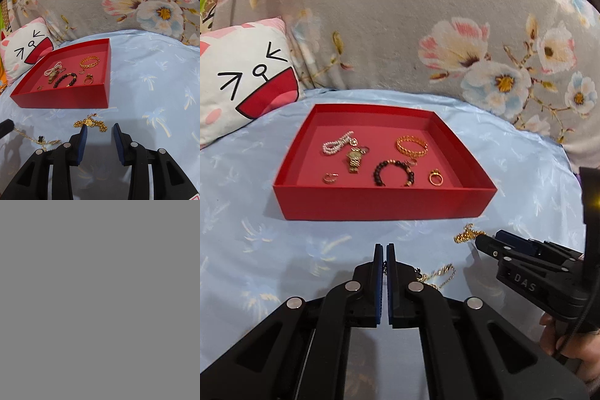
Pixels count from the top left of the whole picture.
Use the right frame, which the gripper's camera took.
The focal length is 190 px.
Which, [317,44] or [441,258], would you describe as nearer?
[441,258]

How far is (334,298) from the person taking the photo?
6.7 cm

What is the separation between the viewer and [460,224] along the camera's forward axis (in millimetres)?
224

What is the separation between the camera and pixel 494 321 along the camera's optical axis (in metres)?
0.055

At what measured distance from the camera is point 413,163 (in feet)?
0.946

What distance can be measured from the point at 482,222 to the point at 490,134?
0.974 feet

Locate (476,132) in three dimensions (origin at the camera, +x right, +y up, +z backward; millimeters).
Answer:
(190, 163, -418)

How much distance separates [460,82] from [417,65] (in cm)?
12.8

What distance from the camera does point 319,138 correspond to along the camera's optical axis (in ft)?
0.984

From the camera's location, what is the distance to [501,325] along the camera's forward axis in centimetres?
5.3

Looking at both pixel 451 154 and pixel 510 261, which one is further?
pixel 451 154

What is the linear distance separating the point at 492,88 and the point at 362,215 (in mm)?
526

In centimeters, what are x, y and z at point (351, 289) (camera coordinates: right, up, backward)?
(-2.1, -3.9, -7.3)

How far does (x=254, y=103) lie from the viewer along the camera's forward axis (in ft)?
0.939

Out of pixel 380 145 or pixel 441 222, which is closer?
pixel 441 222

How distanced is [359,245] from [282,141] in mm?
246

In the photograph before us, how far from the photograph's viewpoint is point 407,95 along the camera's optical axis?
0.463 meters
